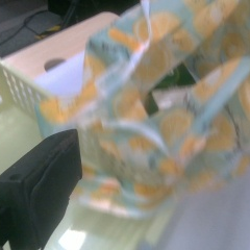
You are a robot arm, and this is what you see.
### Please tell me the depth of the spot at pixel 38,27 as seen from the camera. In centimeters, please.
Around 163.8 centimeters.

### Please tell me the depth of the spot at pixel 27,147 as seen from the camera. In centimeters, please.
Around 32.7 centimeters.

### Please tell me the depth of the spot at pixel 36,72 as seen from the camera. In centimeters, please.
Around 45.1 centimeters.

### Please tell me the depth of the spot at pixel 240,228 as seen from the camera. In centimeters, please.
Around 27.9 centimeters.

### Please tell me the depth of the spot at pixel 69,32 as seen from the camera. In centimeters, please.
Around 54.1 centimeters.

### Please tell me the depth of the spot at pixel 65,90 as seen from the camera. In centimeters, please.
Around 39.6 centimeters.

